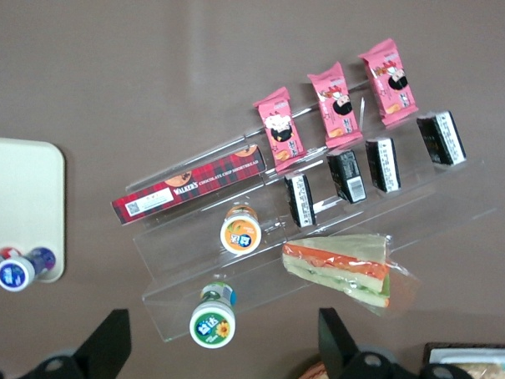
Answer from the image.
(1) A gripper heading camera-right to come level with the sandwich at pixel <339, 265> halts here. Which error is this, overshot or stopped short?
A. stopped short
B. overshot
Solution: A
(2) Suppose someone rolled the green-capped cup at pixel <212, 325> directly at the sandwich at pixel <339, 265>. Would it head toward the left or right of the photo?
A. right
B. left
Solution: A
